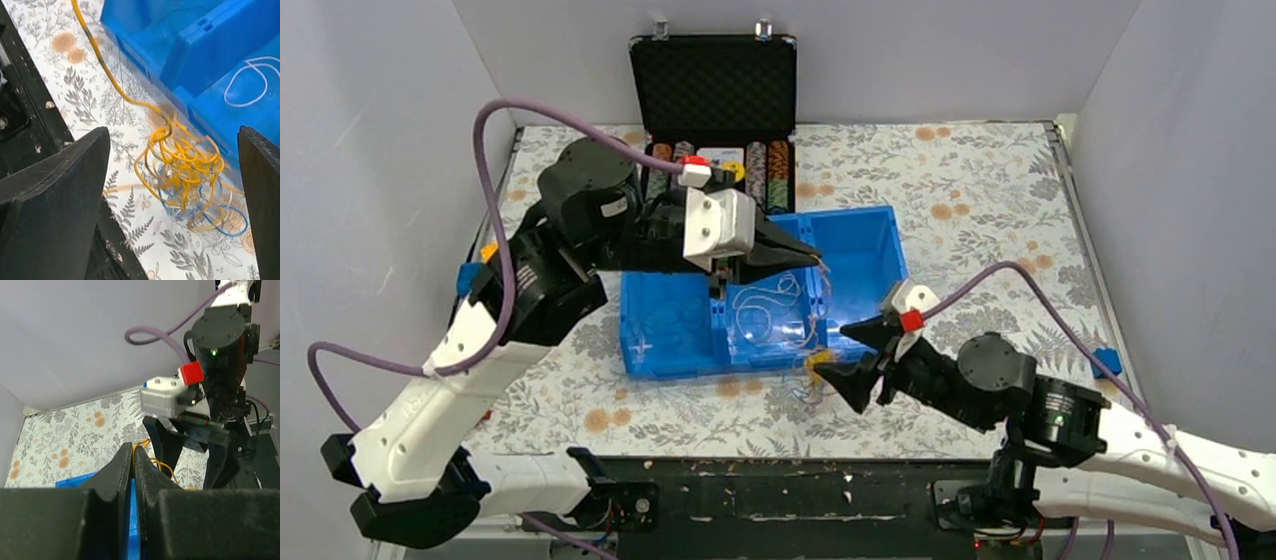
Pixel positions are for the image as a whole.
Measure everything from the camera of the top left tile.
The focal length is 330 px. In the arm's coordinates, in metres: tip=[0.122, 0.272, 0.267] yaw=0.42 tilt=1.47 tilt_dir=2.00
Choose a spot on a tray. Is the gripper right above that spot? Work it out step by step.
Tray: pixel (159, 13)
Where the gripper would land: (196, 239)
Gap right in the picture ≈ -0.050 m
Gap up in the picture ≈ 0.328 m
Picture right, in the arm's axes = (cos(yaw), sin(yaw)) = (cos(0.42), sin(0.42)) = (0.913, 0.408)
Picture up, in the arm's axes = (-sin(yaw), cos(yaw)) = (-0.408, 0.913)
Move = gap right × picture right + gap up × picture up = -0.050 × (0.913, 0.408) + 0.328 × (-0.408, 0.913) = (-0.179, 0.279) m
Goal = tip + move = (0.122, 0.272) + (-0.179, 0.279) = (-0.057, 0.551) m
Length of the move = √((-0.179)² + 0.279²) = 0.331 m
Lined up (within 0.02 m)? 0.331 ≥ 0.02, so no
